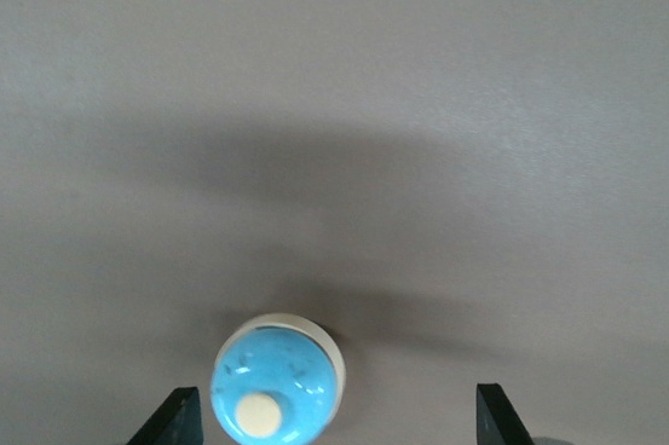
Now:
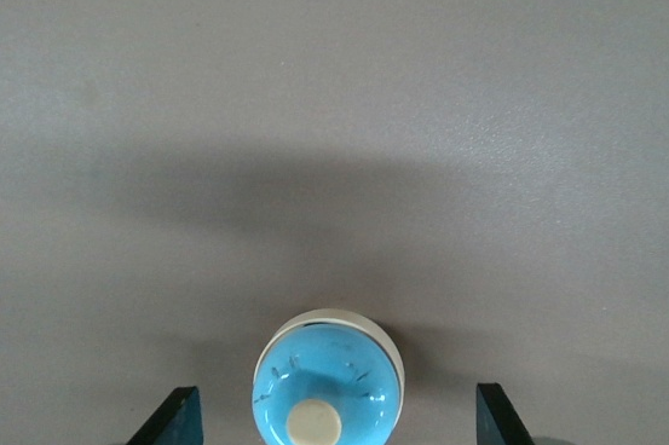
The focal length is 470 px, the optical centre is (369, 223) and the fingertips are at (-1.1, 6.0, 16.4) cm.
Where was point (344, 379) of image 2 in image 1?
[283, 376]
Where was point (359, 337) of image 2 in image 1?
[301, 339]
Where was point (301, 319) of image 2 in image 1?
[259, 321]
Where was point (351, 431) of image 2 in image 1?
[292, 418]
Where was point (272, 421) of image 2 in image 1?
[226, 410]
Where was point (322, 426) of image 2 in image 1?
[265, 415]
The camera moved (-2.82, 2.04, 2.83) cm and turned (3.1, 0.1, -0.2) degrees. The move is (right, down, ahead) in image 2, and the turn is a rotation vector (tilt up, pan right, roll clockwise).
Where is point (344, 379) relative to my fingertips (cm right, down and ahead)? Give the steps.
Match in image 1: (283, 376)
Lens distortion: small
Without the rotation = (283, 376) rotated by (-3.1, -0.1, 0.2) degrees = (280, 404)
Parallax in x = 280 - 344 = -64 px
Pixels from centre = 280 - 369 = -89 px
Depth = (focal length * move right - pixels from centre * move ahead) / parallax = (470 * (-2.82) - (-89) * 2.83) / (-64) = (-1325.4 - (-251.87)) / (-64) = -1073.53 / (-64) = 16.8 cm
Right of the camera = (x - centre x) * depth / focal length = (344 - 369) * 16.8 / 470 = -0.9 cm
Down from the camera = (y - centre y) * depth / focal length = (379 - 223) * 16.8 / 470 = 5.6 cm
From the fingertips = (right, down, depth) - fingertips = (-0.9, 5.6, 16.8) - (-1.1, 6.0, 16.4) = (0.2, -0.4, 0.4) cm
Between the fingers? maybe
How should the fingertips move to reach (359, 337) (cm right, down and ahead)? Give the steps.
Match in image 1: (301, 339)
Lens distortion: small
Without the rotation = (301, 339) rotated by (-3.1, -0.1, 0.2) degrees = (299, 366)
Parallax in x = 299 - 359 = -60 px
Pixels from centre = 299 - 369 = -70 px
Depth = (focal length * move right - pixels from centre * move ahead) / parallax = (470 * (-2.82) - (-70) * 2.83) / (-60) = (-1325.4 - (-198.1)) / (-60) = -1127.3 / (-60) = 18.8 cm
Right of the camera = (x - centre x) * depth / focal length = (359 - 369) * 18.8 / 470 = -0.4 cm
Down from the camera = (y - centre y) * depth / focal length = (337 - 223) * 18.8 / 470 = 4.6 cm
From the fingertips = (right, down, depth) - fingertips = (-0.4, 4.6, 18.8) - (-1.1, 6.0, 16.4) = (0.7, -1.4, 2.4) cm
Between the fingers? no
